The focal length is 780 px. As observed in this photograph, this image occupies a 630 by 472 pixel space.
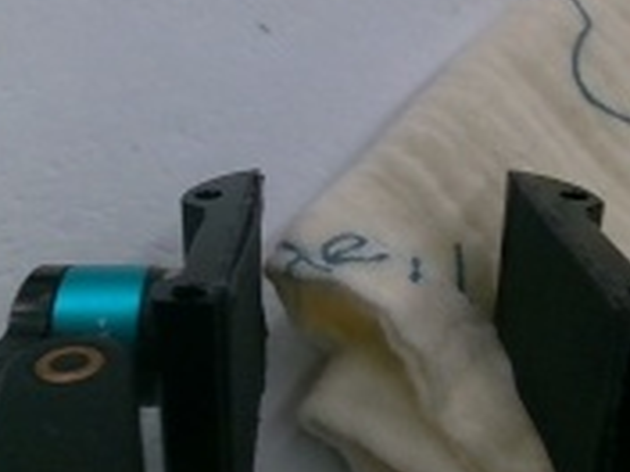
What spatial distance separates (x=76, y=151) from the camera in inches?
4.76

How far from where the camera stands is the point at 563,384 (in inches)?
3.12

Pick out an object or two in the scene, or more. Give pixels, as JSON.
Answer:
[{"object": "cloth", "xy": [406, 323]}]

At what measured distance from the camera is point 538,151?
0.106 meters

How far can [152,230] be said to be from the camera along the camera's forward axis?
117 millimetres

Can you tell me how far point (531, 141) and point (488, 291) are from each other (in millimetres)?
24

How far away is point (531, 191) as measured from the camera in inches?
3.56

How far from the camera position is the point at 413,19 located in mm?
141

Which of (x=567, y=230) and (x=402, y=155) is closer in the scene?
(x=567, y=230)

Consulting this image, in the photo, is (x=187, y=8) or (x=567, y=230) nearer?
(x=567, y=230)

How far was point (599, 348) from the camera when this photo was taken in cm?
7.2

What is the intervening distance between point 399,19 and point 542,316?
0.246 feet

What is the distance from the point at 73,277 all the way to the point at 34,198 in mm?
41

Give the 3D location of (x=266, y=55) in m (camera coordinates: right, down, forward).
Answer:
(-0.008, -0.031, 0.133)

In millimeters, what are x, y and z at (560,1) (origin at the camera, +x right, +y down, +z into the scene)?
(38, -36, 119)

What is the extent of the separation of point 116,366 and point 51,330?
13 millimetres

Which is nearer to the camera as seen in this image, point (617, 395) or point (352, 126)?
point (617, 395)

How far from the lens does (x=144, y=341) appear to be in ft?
0.253
